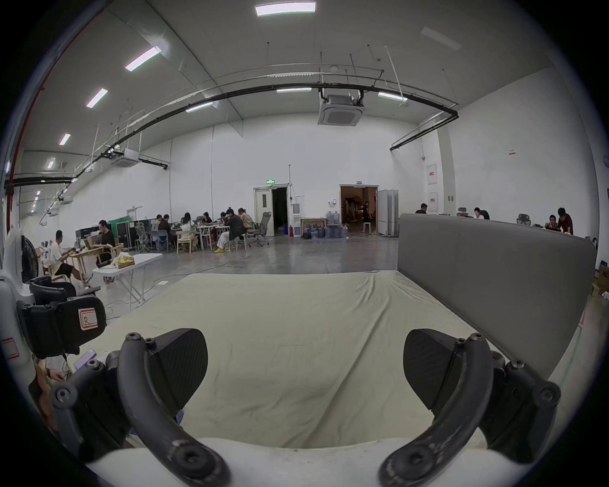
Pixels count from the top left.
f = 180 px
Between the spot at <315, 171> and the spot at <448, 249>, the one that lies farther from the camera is the spot at <315, 171>.
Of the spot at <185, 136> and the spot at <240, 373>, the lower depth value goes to the spot at <240, 373>.
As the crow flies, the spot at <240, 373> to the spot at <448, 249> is 1.2 m.
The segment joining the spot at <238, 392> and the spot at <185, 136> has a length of 10.1 m.
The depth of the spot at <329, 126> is 6.6 m.
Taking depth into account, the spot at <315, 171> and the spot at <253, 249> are 4.1 m apart.
